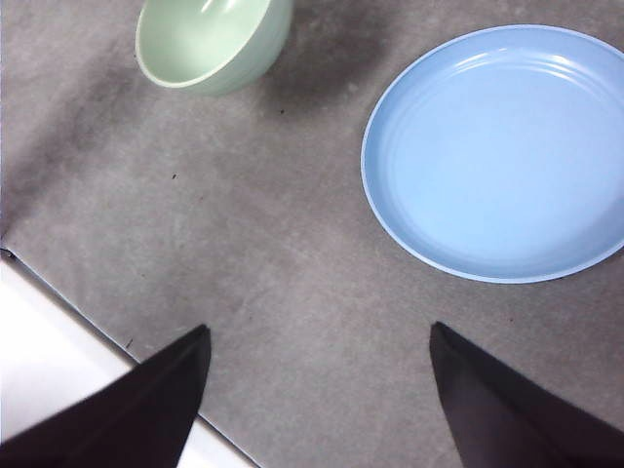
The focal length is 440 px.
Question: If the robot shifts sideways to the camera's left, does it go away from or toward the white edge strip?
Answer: toward

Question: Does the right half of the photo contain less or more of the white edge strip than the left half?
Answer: less

